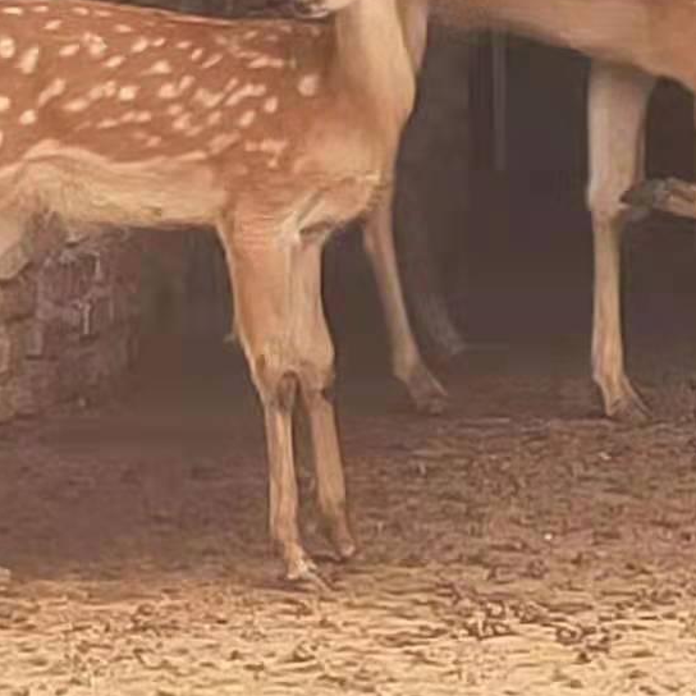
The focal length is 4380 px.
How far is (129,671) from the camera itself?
637 cm

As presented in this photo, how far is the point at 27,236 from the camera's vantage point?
8232mm

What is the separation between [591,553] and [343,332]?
2378 millimetres

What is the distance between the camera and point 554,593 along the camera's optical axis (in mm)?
6859

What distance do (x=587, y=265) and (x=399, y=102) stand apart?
3.36m

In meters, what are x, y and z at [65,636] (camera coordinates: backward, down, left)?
(-6.60, 0.44, 0.43)

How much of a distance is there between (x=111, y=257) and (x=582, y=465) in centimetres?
125

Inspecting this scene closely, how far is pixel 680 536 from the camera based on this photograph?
23.9ft

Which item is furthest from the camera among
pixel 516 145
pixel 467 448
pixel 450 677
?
pixel 516 145

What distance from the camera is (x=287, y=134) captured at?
6919 millimetres

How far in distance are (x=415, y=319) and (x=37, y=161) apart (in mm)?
2340

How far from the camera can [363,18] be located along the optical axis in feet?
22.7

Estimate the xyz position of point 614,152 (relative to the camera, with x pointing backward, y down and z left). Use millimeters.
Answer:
(-8411, -374, -511)

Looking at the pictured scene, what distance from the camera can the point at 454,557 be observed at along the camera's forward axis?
714 centimetres

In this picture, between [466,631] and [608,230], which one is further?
[608,230]

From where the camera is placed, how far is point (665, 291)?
391 inches

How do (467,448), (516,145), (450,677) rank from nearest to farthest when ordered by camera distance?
(450,677)
(467,448)
(516,145)

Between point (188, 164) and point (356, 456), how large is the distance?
1.24 meters

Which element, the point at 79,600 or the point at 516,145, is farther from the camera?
the point at 516,145

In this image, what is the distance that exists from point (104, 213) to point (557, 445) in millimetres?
1375

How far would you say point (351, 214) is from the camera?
703 centimetres

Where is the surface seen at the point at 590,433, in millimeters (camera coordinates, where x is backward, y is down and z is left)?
(-8176, 159, -452)

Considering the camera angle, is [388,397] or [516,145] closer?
[388,397]
